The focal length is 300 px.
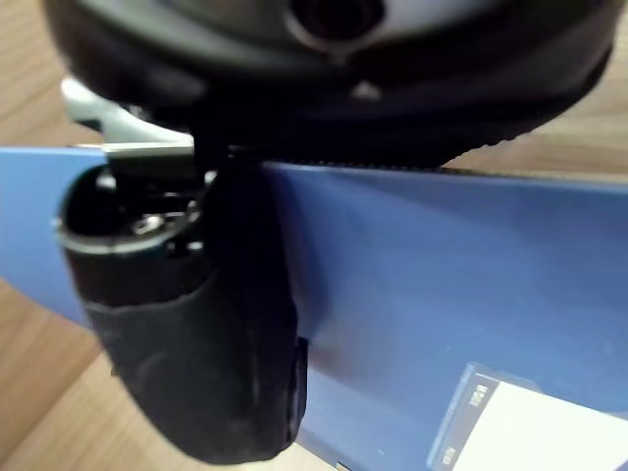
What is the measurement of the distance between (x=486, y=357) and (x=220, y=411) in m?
0.06

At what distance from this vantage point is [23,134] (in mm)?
221

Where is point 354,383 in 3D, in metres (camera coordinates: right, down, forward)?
(0.011, 0.044, 0.093)

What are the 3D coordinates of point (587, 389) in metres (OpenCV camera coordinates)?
(0.055, 0.031, 0.061)

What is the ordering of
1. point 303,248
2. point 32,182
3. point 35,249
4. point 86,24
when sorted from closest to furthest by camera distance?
point 86,24, point 303,248, point 32,182, point 35,249

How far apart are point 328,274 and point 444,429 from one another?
0.06 metres

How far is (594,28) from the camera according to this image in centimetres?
4.1

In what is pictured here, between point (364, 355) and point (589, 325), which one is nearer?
point (589, 325)

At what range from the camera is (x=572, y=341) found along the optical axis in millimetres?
54

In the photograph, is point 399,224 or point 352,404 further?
point 352,404

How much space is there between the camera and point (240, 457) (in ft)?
0.21

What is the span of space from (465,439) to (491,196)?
0.08 m

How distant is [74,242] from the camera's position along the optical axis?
46 mm

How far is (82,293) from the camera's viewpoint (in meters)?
0.05

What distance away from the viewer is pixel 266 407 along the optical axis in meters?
0.06

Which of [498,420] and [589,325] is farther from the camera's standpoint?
[498,420]

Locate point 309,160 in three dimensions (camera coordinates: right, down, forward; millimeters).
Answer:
(-2, -17, 61)

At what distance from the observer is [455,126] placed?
0.176 ft

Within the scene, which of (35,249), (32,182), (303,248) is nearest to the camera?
(303,248)

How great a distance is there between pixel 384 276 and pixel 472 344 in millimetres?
25

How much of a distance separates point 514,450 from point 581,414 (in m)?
0.03

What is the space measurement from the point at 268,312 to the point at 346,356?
3.5 cm

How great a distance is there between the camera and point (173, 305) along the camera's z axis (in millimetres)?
46
